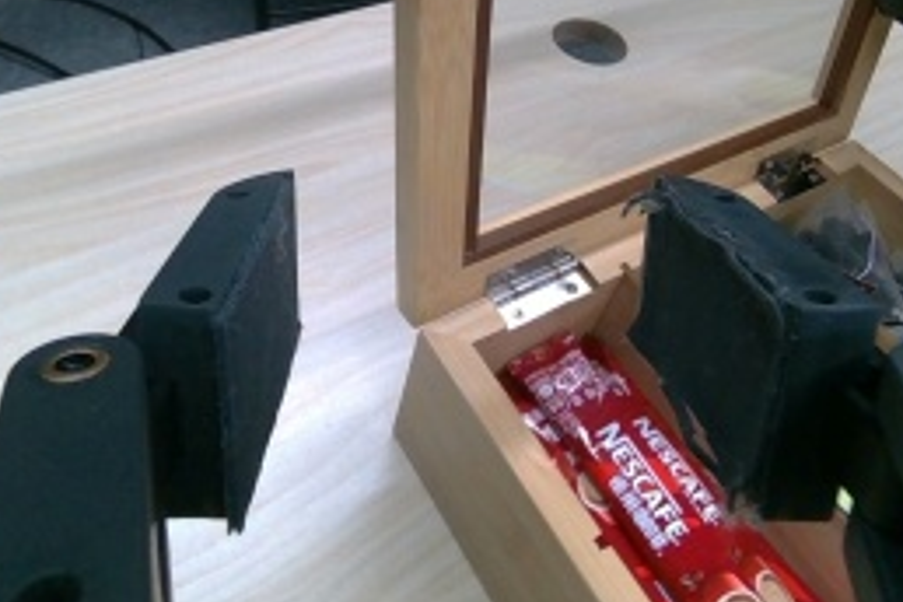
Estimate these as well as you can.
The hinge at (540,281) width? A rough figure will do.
Approximately 2 cm.

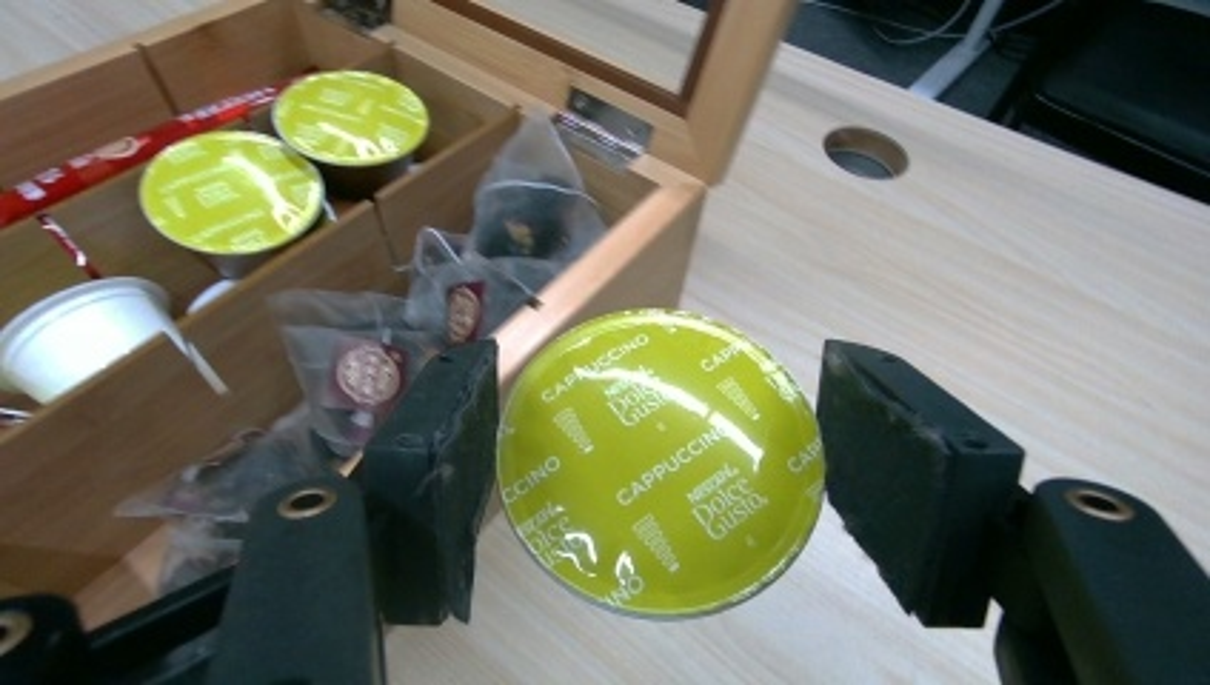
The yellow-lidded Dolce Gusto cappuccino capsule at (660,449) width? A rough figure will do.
Approximately 5 cm.

